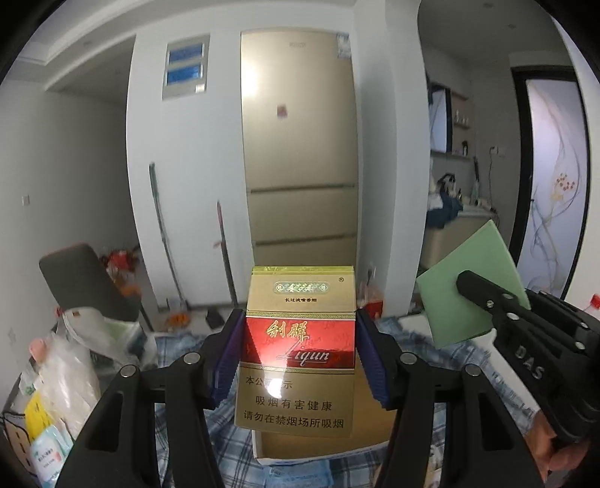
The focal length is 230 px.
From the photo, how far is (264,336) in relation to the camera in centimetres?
10.8

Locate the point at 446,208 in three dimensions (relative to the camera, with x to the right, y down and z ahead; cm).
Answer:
(89.9, -27.4, 118.7)

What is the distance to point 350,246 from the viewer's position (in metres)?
1.14

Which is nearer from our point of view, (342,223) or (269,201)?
(269,201)

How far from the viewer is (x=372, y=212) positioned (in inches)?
58.27

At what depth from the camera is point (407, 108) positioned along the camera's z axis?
97.8 cm

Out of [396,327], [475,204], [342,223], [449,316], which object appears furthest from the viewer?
[475,204]

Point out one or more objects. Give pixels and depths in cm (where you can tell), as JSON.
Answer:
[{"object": "tall gold refrigerator", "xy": [300, 150], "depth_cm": 93.8}, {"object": "gold-and-red cigarette pack", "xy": [300, 349], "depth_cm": 10.3}, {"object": "frosted glass door", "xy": [551, 188]}]

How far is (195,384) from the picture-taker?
6.3 centimetres

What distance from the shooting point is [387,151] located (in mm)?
1162

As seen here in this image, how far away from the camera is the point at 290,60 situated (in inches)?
30.02

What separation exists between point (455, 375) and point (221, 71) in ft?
5.66

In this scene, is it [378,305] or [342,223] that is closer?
[342,223]

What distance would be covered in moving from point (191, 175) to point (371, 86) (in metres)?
1.32

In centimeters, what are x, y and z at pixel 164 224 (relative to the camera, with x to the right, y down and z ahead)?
(-96.5, -20.5, 143.9)

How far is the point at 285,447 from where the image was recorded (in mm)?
235

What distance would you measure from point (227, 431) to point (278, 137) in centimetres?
100.3

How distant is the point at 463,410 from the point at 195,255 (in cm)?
171.9
